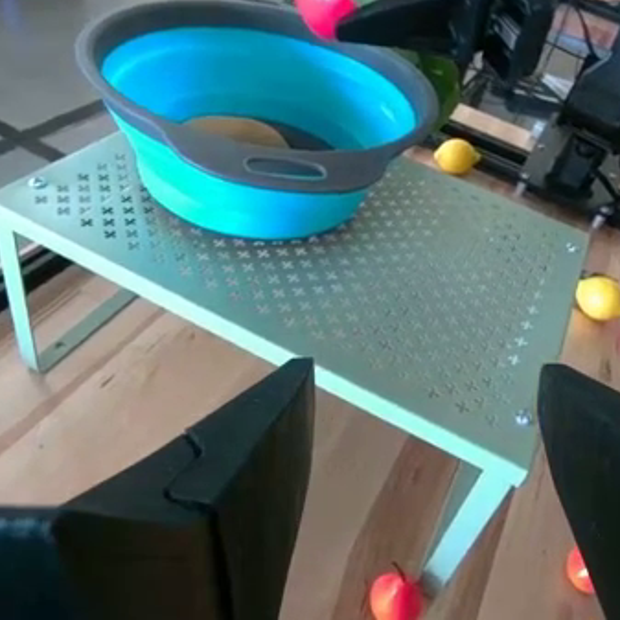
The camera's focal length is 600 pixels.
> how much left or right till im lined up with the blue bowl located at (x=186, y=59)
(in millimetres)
Roughly 133 millimetres to the left for the blue bowl located at (x=186, y=59).
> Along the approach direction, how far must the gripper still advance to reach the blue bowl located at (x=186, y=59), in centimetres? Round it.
32 centimetres from the fingertips.
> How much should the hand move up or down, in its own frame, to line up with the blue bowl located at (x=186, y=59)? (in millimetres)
The TCP, moving up or down in the tool frame to center on the blue bowl located at (x=186, y=59), needs to go 67 millimetres up.
